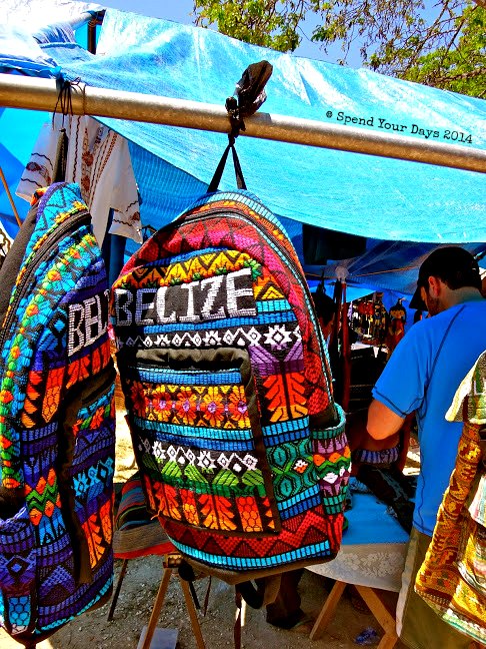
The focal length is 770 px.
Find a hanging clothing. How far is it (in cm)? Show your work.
Pixel: (89, 172)
Endpoints: (42, 126), (142, 237)
Apparent span = sqrt((142 - 42)**2 + (237 - 126)**2) = 149 px
Real span ~ 28.9 cm
Depth = focal length * real span / apparent span = 770 * 28.9 / 149 = 149.3 cm
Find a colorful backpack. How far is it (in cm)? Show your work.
Pixel: (232, 393)
Endpoints: (196, 203), (265, 573)
Apparent span = sqrt((265 - 196)**2 + (573 - 203)**2) = 376 px
Real span ~ 41.7 cm
Depth = focal length * real span / apparent span = 770 * 41.7 / 376 = 85.4 cm
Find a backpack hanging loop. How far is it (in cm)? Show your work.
Pixel: (239, 112)
Endpoints: (216, 190), (260, 61)
Apparent span = sqrt((260 - 216)**2 + (190 - 61)**2) = 136 px
Real span ~ 16.4 cm
Depth = focal length * real span / apparent span = 770 * 16.4 / 136 = 92.9 cm
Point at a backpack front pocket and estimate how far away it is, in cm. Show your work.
Pixel: (200, 438)
Endpoints: (162, 350), (240, 534)
Apparent span = sqrt((240 - 162)**2 + (534 - 350)**2) = 200 px
Real span ~ 22.2 cm
Depth = focal length * real span / apparent span = 770 * 22.2 / 200 = 85.5 cm
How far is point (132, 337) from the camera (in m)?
0.90
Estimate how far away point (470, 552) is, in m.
1.08
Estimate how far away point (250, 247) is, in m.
0.84
